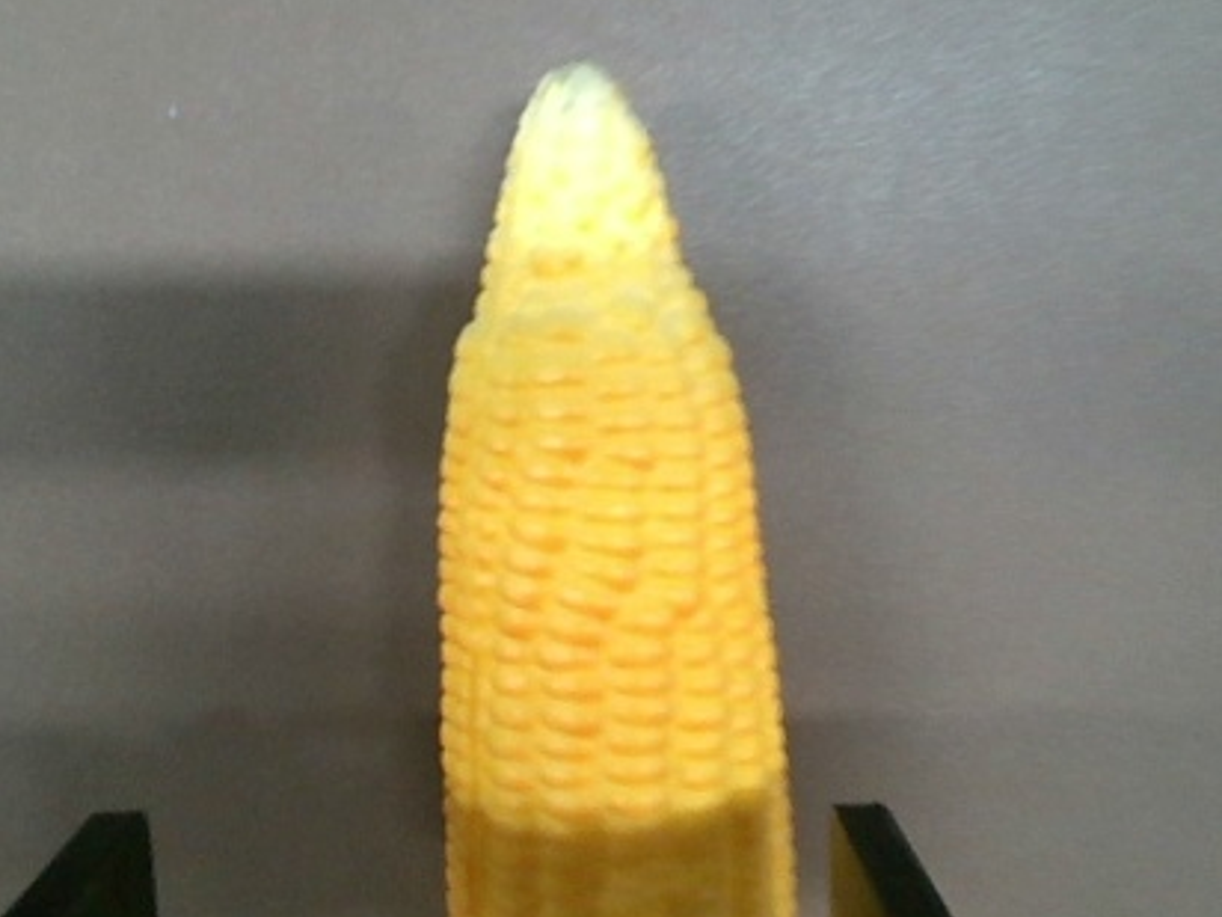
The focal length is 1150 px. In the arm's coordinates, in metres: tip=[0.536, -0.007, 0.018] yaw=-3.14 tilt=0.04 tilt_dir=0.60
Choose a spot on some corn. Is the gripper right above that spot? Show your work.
Corn: at (618, 832)
Where the gripper would land: (494, 826)
Error right in the picture ≈ 0.018 m
Error up in the picture ≈ 0.013 m
Picture right, in the arm's axes = (cos(yaw), sin(yaw)) = (cos(-3.14), sin(-3.14)) = (-1.000, -0.002)
Picture up, in the arm's axes = (-sin(yaw), cos(yaw)) = (0.002, -1.000)
Move = error right · picture right + error up · picture up = 0.018 · (-1.000, -0.002) + 0.013 · (0.002, -1.000) = (-0.018, -0.013) m
Target = tip + move = (0.536, -0.007) + (-0.018, -0.013) = (0.518, -0.020) m
Distance to move = √((-0.018)² + (-0.013)²) = 0.022 m
Lined up (within 0.02 m)? 0.022 ≥ 0.02, so no
